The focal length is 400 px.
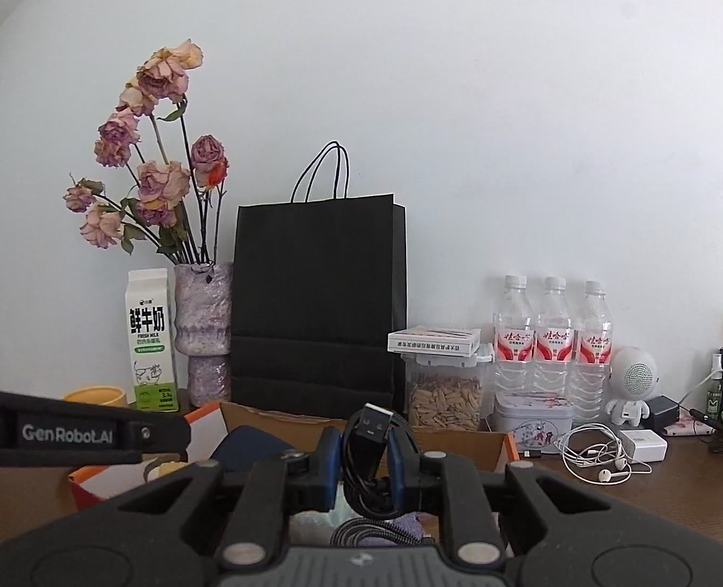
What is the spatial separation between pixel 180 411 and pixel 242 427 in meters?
0.34

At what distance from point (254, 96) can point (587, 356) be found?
737mm

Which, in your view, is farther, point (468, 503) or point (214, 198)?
point (214, 198)

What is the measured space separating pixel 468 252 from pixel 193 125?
23.74 inches

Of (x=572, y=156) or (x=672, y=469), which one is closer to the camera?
(x=672, y=469)

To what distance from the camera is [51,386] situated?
3.014 ft

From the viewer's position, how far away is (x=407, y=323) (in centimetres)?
63.0

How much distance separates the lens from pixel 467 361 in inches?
18.74

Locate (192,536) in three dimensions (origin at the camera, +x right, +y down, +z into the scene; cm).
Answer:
(-3.2, 4.4, 6.0)

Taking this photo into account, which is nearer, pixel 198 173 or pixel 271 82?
pixel 198 173

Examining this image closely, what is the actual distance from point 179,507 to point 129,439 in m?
0.06

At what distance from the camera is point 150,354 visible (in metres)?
0.57

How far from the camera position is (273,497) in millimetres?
70

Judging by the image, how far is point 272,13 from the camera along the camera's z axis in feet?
2.23

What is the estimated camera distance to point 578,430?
481 mm

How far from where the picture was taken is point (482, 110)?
58.9cm

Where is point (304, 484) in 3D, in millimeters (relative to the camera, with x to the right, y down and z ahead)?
(-14, 45, 87)

